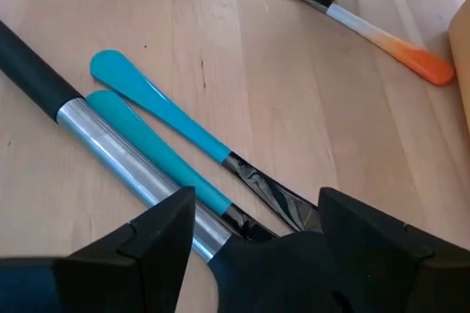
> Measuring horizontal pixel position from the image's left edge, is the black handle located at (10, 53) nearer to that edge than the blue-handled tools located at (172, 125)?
yes
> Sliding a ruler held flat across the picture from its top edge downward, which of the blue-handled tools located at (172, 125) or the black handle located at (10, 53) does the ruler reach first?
the black handle
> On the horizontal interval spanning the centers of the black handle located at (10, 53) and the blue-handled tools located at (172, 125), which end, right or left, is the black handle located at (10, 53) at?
left
